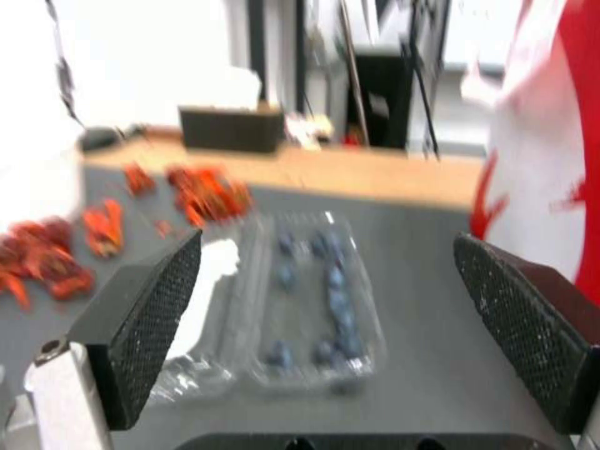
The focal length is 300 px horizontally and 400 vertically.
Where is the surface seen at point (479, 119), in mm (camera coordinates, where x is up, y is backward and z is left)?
(641, -2444, -1443)

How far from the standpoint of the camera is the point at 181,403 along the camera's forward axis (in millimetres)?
234

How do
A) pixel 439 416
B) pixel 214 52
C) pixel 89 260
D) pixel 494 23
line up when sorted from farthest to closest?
1. pixel 494 23
2. pixel 214 52
3. pixel 89 260
4. pixel 439 416

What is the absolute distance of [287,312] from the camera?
0.315m

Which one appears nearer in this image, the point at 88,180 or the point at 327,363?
the point at 327,363

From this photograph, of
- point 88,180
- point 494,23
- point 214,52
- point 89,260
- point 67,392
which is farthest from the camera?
point 494,23

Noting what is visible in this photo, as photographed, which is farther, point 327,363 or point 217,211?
point 217,211

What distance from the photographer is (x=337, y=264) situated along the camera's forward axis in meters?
0.380

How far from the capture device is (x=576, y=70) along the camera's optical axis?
0.190 metres

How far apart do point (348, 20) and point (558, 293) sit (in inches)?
104.89

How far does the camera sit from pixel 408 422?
219 mm

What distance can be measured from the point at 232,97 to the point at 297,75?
0.702 metres

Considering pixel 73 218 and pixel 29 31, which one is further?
pixel 29 31

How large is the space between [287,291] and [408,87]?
1904 mm

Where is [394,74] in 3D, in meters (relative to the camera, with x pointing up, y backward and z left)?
(0.946, -2.535, -0.775)

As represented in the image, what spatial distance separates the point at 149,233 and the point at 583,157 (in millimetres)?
466

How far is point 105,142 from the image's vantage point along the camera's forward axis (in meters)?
0.743

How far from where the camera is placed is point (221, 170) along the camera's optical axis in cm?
64.8

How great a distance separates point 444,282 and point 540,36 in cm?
20.9

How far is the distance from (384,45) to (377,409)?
2.694 meters

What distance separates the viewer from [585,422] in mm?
73

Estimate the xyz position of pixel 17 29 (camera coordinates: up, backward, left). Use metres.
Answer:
(0.425, -0.876, 0.823)

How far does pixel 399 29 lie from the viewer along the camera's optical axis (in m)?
2.471
